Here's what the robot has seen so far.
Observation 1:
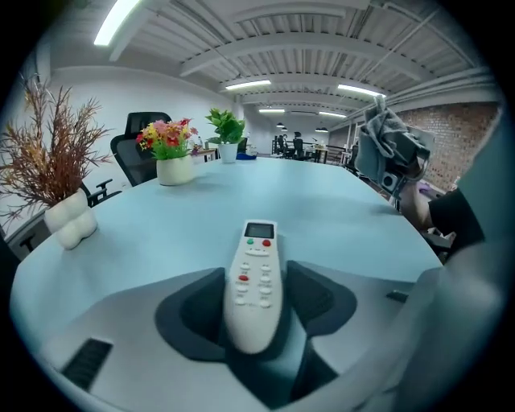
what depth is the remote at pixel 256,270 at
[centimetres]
9.4
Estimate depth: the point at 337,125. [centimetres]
560.8
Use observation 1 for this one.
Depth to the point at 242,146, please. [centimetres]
394.0
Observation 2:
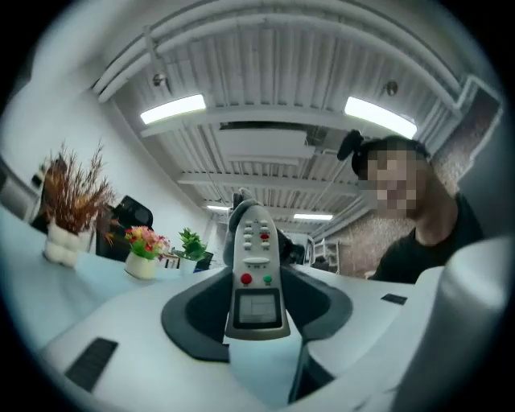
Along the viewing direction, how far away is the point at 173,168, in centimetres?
349.4
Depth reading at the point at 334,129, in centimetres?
201.8
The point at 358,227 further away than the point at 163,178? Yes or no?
Yes.
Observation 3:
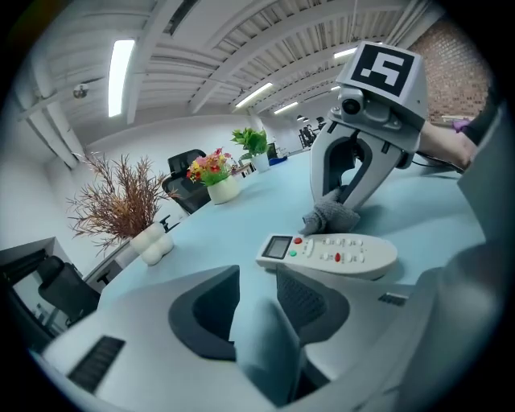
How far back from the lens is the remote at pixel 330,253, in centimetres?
8.9
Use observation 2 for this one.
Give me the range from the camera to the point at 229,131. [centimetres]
208.4
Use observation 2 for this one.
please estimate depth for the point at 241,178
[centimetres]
365.1
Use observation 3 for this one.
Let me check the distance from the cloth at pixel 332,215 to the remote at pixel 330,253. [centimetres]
3.7
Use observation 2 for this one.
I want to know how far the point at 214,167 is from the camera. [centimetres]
352.3
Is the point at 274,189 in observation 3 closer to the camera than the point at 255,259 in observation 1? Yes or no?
No.
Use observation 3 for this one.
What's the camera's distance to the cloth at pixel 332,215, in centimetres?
10.8
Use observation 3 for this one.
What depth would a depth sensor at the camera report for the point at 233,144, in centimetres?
433.8
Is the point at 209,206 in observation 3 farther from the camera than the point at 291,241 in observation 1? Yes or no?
Yes.
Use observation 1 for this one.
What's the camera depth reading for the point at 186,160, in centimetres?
34.4
